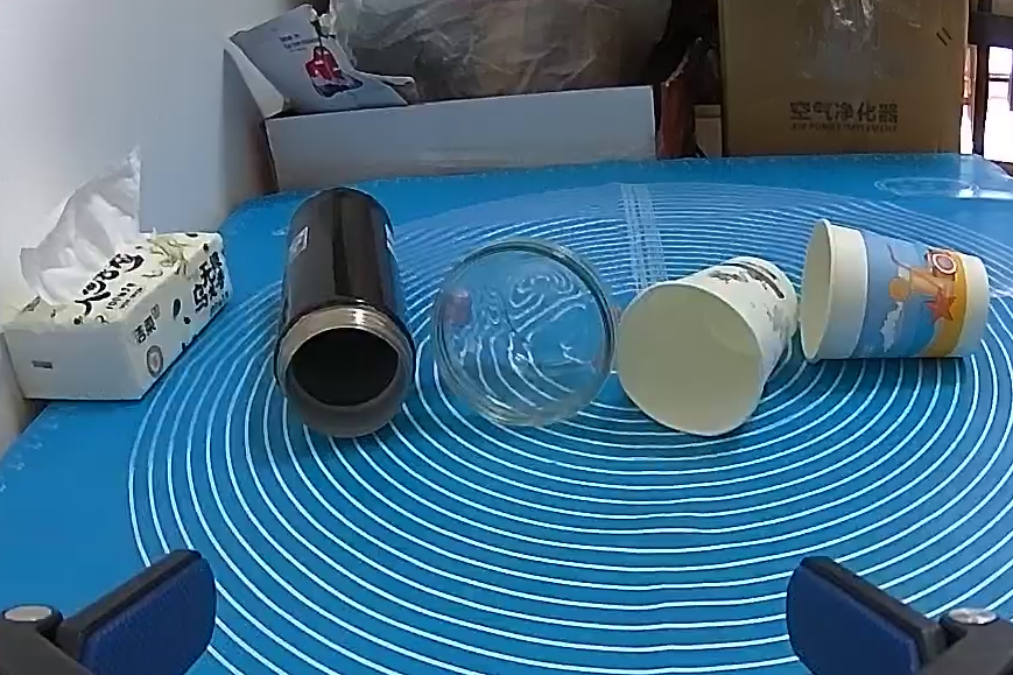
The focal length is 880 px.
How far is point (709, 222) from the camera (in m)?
0.612
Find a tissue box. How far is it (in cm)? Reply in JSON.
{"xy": [114, 321], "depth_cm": 43.8}
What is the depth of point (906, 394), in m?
0.387
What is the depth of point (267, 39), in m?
0.741
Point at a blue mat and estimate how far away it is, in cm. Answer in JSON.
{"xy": [506, 526], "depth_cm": 34.0}
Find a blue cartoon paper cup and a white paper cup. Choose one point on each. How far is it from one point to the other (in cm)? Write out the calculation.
Blue cartoon paper cup: at (897, 292), depth ≈ 38.2 cm
White paper cup: at (710, 339), depth ≈ 36.0 cm
Difference in the image plane ≈ 10.1 cm
Depth difference = 38.2 - 36.0 = 2.2 cm
Total distance = √(difference in the image plane² + depth difference²) = √(10.1² + 2.2²) = 10.3 cm
